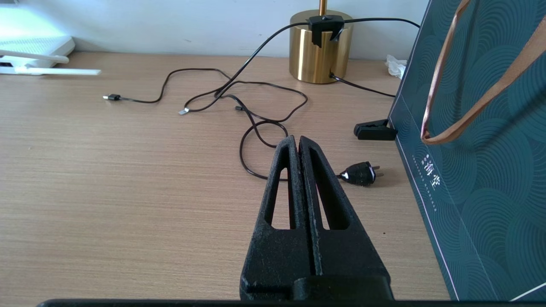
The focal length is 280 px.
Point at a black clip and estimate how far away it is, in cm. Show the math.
Location: (375, 130)
Edges: (354, 129), (396, 129)
Apparent span = 396 - 354 = 42 px
True span ~ 6.4 cm
Depth = focal length * true span / apparent span = 280 * 6.4 / 42 = 42.7 cm
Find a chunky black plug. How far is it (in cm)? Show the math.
Location: (362, 172)
Edges: (354, 164), (365, 186)
Apparent span = sqrt((365 - 354)**2 + (186 - 164)**2) = 25 px
True span ~ 3.3 cm
Depth = focal length * true span / apparent span = 280 * 3.3 / 25 = 37.0 cm
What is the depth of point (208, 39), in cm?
62.4
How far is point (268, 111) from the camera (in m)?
0.493
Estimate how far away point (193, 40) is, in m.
0.629
